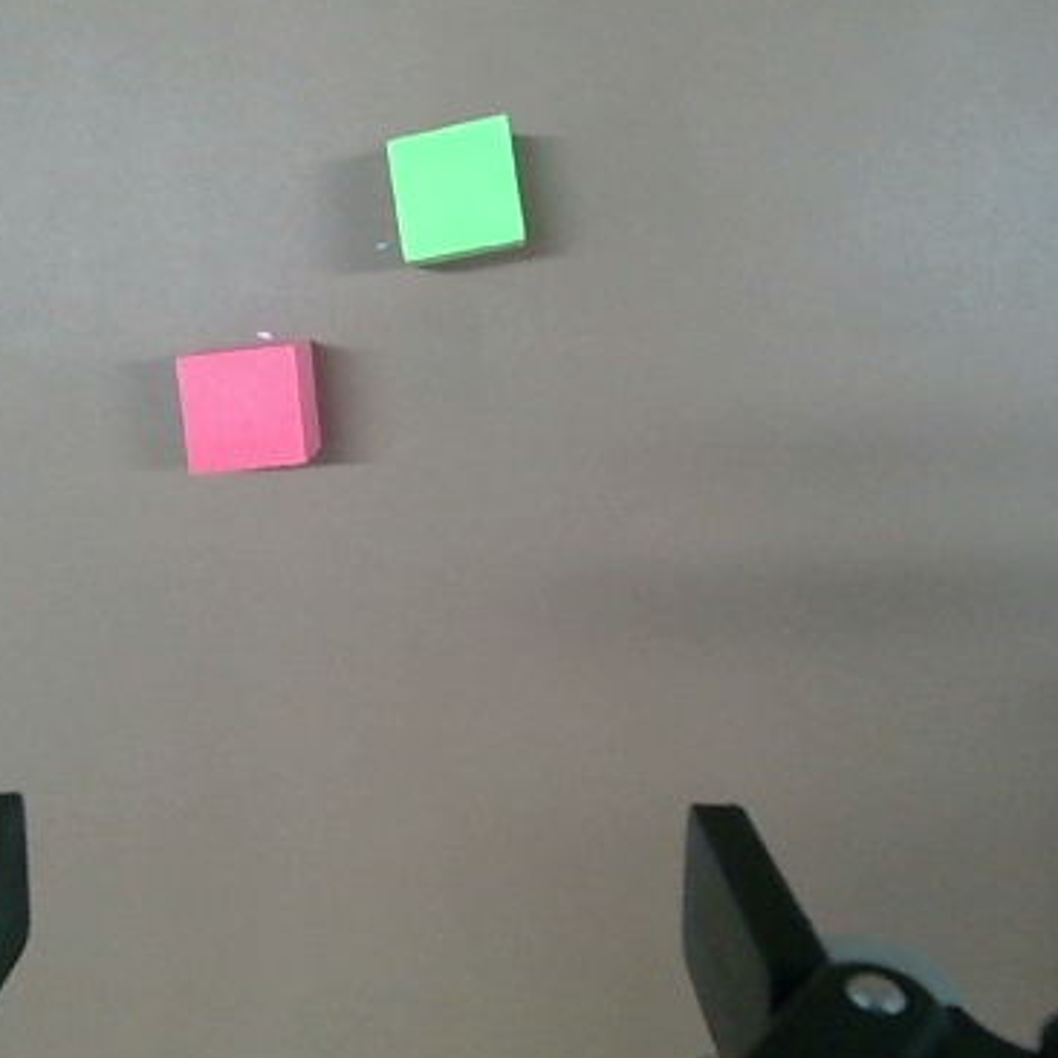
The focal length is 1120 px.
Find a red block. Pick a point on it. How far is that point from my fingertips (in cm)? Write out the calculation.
Where the fingertips would meet: at (357, 860), depth ≈ 16.4 cm
Red block: at (250, 411), depth ≈ 55.9 cm
Ahead = object depth − fingertip depth = 55.9 − 16.4 = 39.5 cm
Right of the fingertips ≈ -7.8 cm
Down from the fingertips ≈ -7.5 cm
Straight-line distance = √(ahead² + right² + down²) = √(39.5² + (-7.8)² + (-7.5)²) = 41.0 cm
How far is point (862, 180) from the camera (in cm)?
58.8
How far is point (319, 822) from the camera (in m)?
0.642
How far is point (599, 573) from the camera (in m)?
0.618
